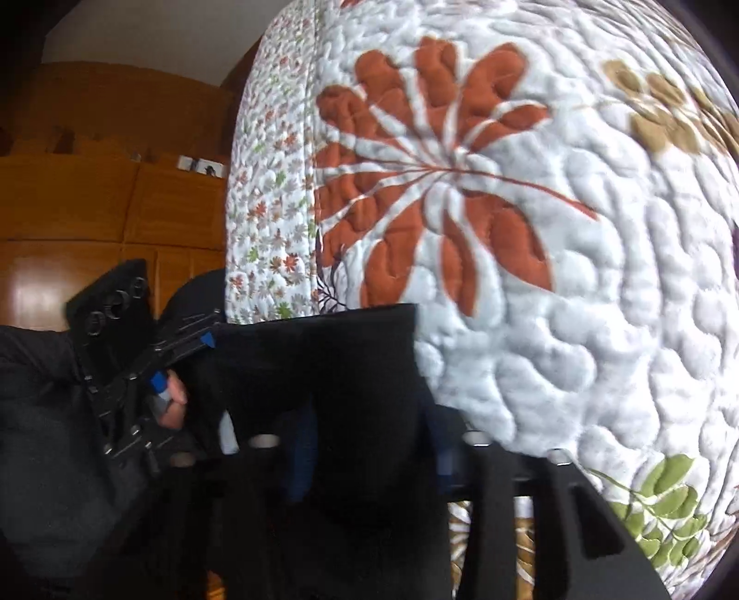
Q1. Let me know the depth of the spot at x=375, y=74. (in cm)
A1. about 12.0 cm

Q2. depth of the spot at x=587, y=200
(in cm)
A2. about 7.1 cm

Q3. Roughly how far is the spot at x=375, y=74 from the spot at x=587, y=200 in the actual scene (cm)?
A3. about 13.2 cm

